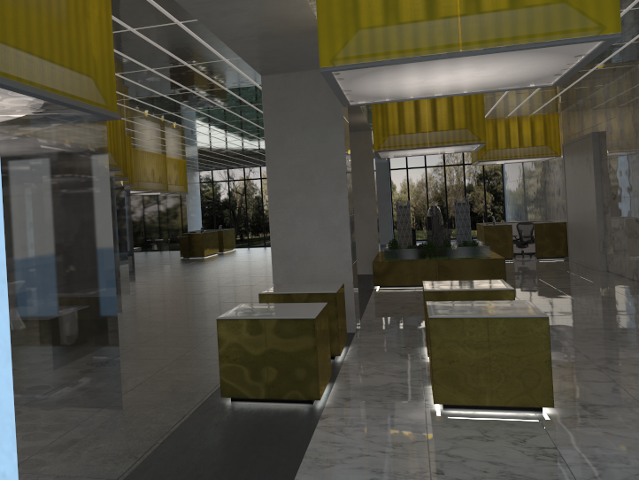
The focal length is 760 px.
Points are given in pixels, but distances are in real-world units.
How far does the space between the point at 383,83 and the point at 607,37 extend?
2.76m

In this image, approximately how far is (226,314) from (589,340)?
23.8ft

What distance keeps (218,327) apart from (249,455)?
2.37 meters

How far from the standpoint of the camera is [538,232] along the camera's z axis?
33.6 meters

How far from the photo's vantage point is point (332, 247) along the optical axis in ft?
52.1

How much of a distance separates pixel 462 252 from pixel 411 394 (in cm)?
1387

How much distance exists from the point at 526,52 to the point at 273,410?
5.17m

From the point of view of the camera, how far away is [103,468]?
7.42 m

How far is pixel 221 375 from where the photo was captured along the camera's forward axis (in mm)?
10017

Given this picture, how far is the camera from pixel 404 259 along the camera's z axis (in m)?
24.3

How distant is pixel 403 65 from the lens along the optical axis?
30.8 ft

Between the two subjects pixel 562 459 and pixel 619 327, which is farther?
pixel 619 327

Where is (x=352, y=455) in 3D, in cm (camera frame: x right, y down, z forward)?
(29, 218, 803)

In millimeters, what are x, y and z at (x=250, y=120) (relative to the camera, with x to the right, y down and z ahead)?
(-2499, -4356, 27800)

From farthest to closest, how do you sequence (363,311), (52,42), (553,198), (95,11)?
(553,198) > (363,311) > (95,11) > (52,42)

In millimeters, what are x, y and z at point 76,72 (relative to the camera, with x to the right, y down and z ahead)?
(-2785, -1968, 8431)

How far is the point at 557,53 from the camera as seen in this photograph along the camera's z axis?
953cm

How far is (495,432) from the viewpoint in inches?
352

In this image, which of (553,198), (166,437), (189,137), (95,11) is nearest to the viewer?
(166,437)

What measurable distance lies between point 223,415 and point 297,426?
40.2 inches

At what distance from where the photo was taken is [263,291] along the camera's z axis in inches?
518

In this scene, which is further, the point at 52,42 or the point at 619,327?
the point at 619,327

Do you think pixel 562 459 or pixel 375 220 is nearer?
pixel 562 459
